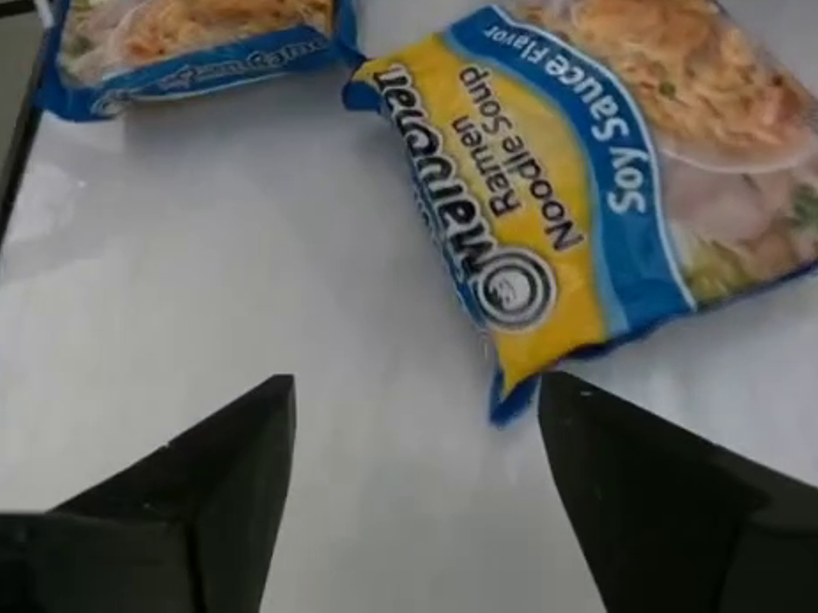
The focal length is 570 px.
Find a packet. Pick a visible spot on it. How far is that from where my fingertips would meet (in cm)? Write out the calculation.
Where the fingertips would meet: pixel (415, 394), depth ≈ 10.9 cm
Packet: pixel (643, 179), depth ≈ 15.2 cm
Ahead = object depth − fingertip depth = 15.2 − 10.9 = 4.3 cm
Right of the fingertips ≈ 6.5 cm
Down from the fingertips ≈ -5.0 cm
Distance = √(ahead² + right² + down²) = √(4.3² + 6.5² + (-5.0)²) = 9.3 cm
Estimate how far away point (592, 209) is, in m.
0.153
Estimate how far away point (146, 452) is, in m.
0.191
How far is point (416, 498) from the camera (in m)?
0.165
